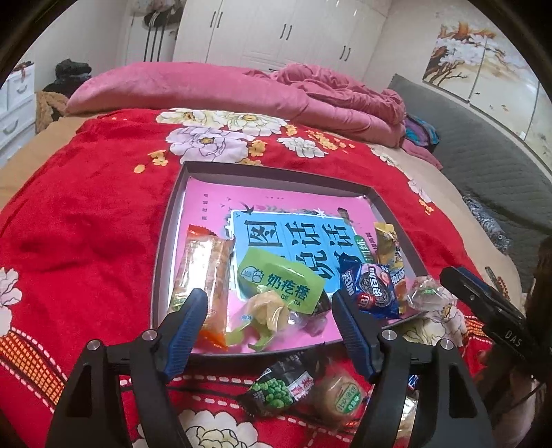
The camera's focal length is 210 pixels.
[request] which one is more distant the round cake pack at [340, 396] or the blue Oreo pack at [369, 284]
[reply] The blue Oreo pack.
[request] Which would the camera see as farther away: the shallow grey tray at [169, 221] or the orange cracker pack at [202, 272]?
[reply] The shallow grey tray.
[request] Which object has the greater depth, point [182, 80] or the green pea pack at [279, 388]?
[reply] Point [182, 80].
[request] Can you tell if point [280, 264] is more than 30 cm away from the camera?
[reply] No.
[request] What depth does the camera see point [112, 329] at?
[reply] 11.8 cm.
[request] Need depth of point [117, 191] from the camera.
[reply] 21.2 cm.
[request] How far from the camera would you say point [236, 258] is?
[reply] 20.6 cm.
